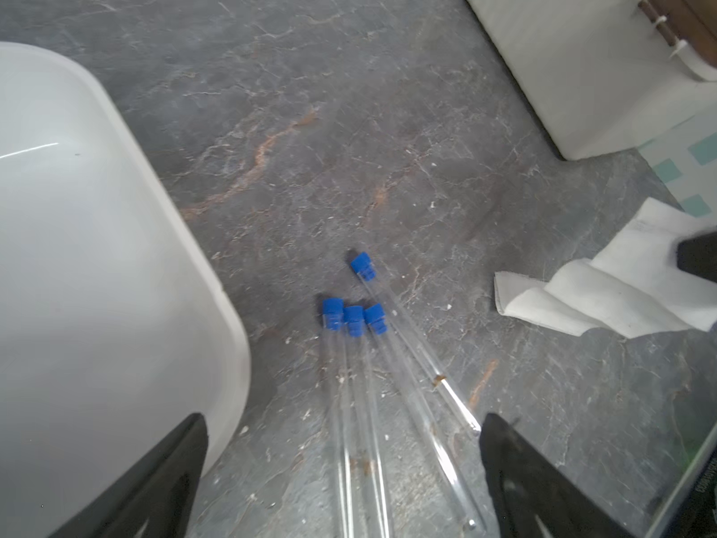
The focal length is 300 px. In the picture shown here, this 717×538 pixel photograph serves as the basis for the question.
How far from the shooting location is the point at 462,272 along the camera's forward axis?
0.282 metres

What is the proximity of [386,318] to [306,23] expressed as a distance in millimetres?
313

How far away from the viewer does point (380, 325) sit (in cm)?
23.0

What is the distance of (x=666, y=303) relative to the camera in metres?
0.194

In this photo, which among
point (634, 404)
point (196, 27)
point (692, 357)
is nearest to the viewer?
point (196, 27)

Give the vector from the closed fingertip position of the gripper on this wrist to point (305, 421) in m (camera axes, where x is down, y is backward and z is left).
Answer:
(0.047, -0.104, 0.030)

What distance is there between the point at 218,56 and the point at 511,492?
1.158 ft

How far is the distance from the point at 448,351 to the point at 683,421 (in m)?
0.254

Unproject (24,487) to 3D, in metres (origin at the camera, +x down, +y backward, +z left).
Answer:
(0.104, -0.145, 0.170)

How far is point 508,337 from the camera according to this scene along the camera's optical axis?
27.5 cm

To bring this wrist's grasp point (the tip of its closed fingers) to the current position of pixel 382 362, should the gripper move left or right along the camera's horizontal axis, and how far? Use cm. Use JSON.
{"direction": "right", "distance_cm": 2.3}

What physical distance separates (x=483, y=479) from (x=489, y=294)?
13.7 centimetres

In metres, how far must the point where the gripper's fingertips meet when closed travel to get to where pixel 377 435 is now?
0.131

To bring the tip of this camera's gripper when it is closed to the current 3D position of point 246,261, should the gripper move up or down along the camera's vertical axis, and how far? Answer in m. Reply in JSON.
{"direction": "up", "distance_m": 0.054}

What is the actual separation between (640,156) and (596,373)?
1.107 feet

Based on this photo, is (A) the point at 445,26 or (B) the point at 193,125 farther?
(A) the point at 445,26

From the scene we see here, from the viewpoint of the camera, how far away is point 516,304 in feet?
0.870

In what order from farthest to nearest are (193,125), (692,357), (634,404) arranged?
(692,357), (634,404), (193,125)

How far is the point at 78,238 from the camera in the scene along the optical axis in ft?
0.611

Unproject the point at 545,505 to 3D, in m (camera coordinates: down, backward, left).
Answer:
(0.049, -0.070, -0.041)

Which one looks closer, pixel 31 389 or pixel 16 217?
pixel 31 389

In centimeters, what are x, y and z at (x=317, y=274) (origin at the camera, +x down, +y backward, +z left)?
(0.4, -23.6, 3.3)

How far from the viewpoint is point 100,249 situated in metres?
0.189

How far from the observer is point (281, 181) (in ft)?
0.825

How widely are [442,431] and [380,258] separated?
5.19 inches

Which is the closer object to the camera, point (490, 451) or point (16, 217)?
point (490, 451)

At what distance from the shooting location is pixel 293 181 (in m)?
0.255
